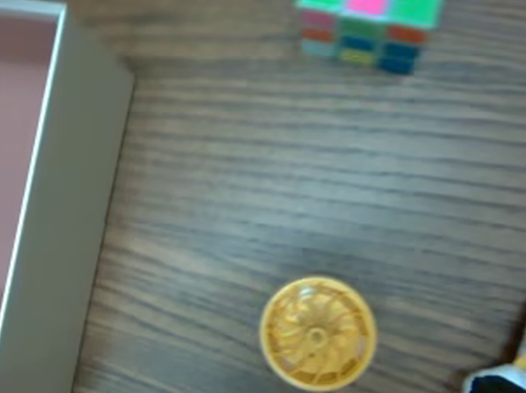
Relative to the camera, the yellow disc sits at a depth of 9.9 inches.
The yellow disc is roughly 2.0 inches across.
